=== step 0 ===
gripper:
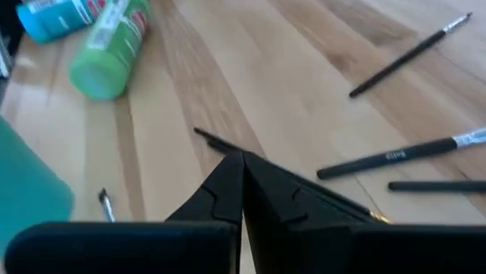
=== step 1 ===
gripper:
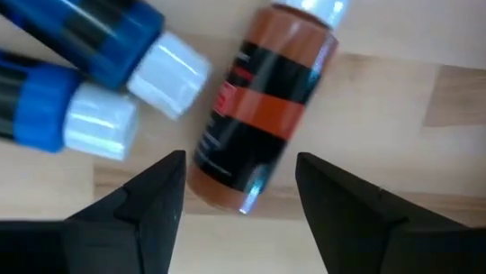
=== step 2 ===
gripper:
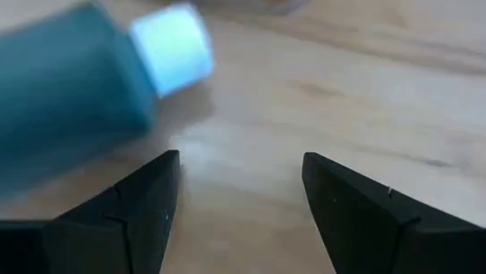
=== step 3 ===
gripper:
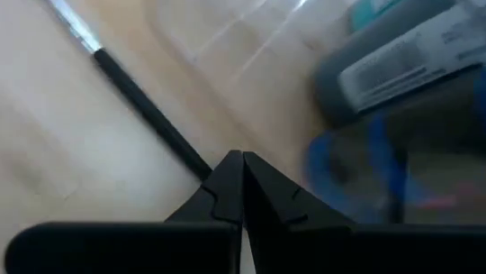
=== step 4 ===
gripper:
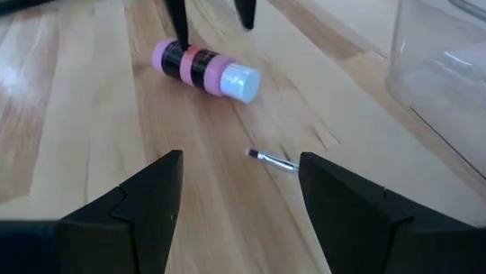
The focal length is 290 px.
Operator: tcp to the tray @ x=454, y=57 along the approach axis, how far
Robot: About 138 mm along the axis.
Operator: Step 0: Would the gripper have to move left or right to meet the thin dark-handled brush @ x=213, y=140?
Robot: Left for the thin dark-handled brush @ x=213, y=140.
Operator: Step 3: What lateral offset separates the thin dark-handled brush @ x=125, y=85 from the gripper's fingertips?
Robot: My estimate is 40 mm to the left.
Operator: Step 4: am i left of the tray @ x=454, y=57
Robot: Yes
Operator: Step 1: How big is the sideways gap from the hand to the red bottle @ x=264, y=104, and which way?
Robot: Should be 7 mm to the right.
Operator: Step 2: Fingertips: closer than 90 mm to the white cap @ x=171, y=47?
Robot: Yes
